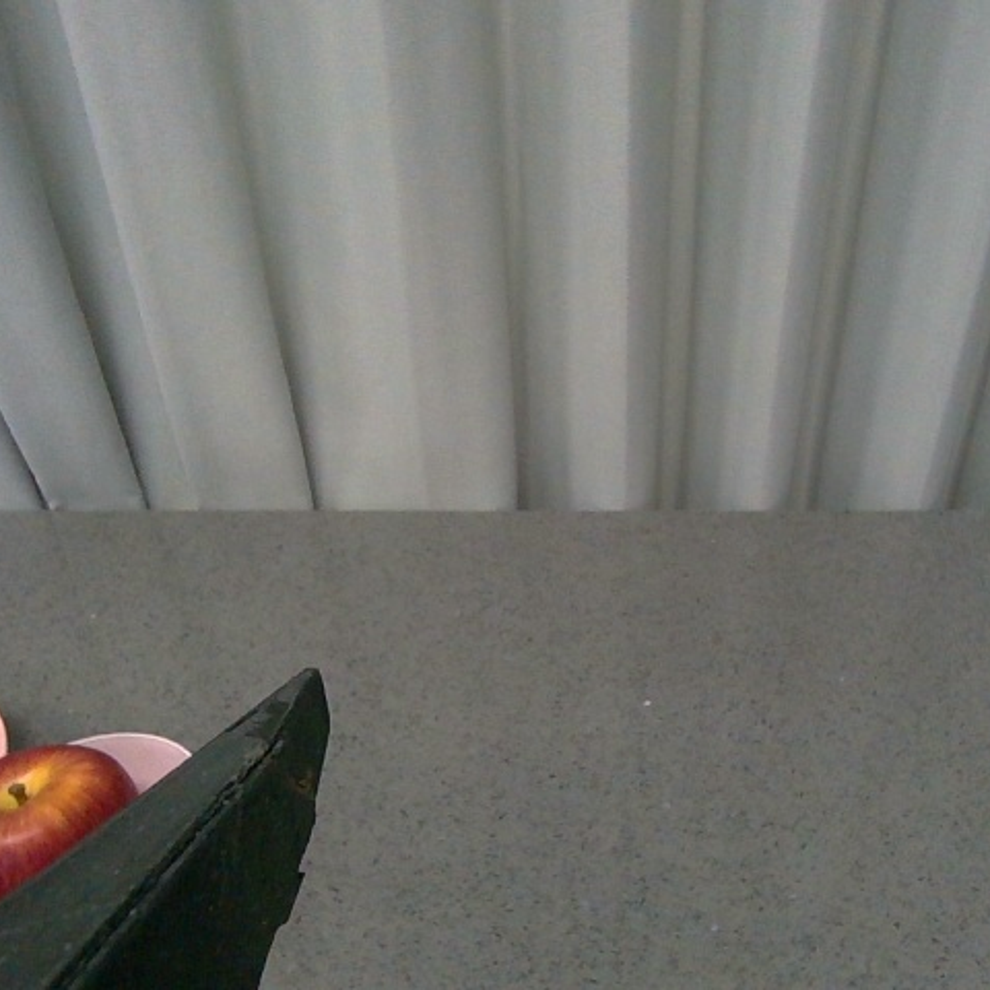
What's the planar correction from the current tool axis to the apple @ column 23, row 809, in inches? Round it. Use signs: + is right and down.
[-9, 8]

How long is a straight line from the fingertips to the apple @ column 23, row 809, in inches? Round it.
13

